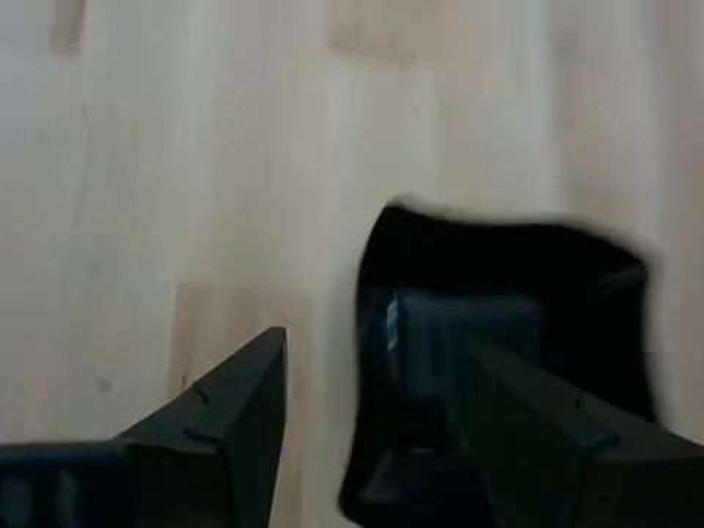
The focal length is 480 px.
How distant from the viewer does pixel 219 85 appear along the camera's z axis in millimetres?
201

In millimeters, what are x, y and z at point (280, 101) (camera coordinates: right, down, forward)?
(-31, -70, 205)

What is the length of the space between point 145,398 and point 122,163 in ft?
0.300

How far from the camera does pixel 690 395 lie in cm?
20.7

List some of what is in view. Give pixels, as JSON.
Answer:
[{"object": "dish", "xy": [461, 326]}]

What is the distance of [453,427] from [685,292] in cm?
13.3

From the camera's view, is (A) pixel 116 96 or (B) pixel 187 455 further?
(A) pixel 116 96

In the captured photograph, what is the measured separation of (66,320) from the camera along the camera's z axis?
0.163 meters

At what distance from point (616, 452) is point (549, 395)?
0.017 meters

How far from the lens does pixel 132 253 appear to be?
0.174 metres

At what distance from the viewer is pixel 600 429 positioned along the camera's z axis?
0.065m

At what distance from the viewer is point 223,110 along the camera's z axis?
198mm

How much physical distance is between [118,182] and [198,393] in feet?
0.456

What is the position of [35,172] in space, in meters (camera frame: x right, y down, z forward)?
(-0.121, -0.035, 0.175)

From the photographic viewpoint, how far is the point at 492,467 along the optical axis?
0.085 meters

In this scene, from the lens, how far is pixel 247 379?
77mm

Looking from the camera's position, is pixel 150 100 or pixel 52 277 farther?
pixel 150 100

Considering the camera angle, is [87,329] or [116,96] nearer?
[87,329]
